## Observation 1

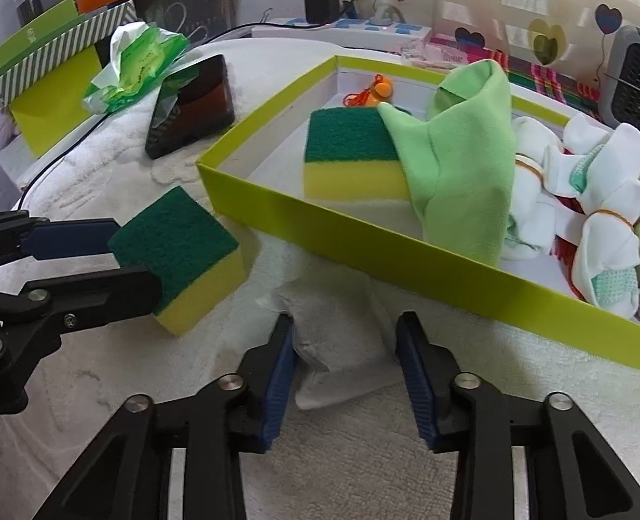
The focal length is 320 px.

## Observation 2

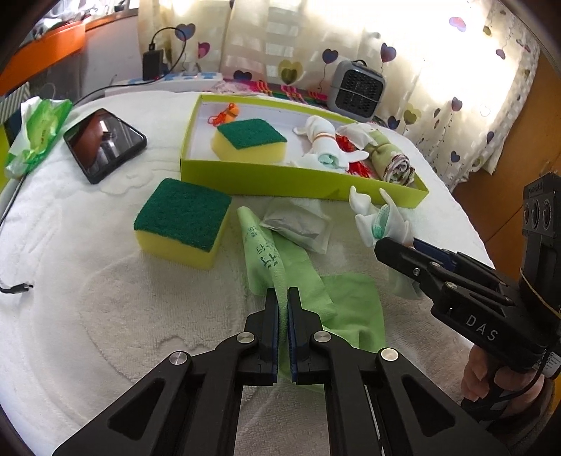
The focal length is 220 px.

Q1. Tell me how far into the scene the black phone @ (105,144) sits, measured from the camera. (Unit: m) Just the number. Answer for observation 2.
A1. 0.162

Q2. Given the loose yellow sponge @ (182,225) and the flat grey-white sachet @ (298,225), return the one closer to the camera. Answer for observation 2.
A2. loose yellow sponge

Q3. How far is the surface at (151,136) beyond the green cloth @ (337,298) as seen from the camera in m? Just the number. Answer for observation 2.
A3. 0.054

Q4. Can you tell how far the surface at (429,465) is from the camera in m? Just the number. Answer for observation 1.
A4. 0.094

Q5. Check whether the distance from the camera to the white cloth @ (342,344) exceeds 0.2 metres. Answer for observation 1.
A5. No

